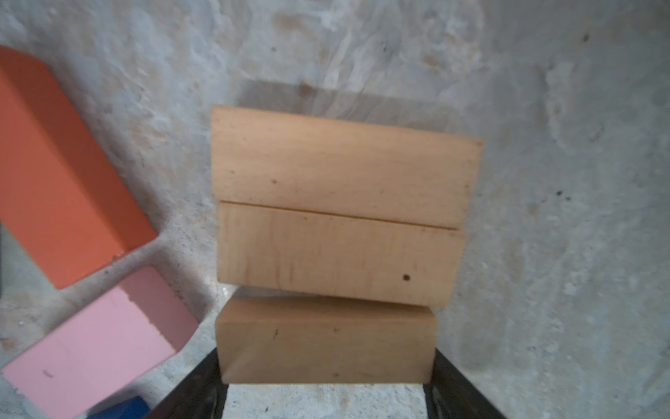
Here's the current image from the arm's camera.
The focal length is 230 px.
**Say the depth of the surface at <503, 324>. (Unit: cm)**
9.4 centimeters

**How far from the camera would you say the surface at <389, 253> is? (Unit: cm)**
7.2 centimeters

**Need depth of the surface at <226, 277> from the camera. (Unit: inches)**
2.9 inches

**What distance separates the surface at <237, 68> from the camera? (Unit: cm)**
7.3 centimeters

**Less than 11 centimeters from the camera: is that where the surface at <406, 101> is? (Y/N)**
Y

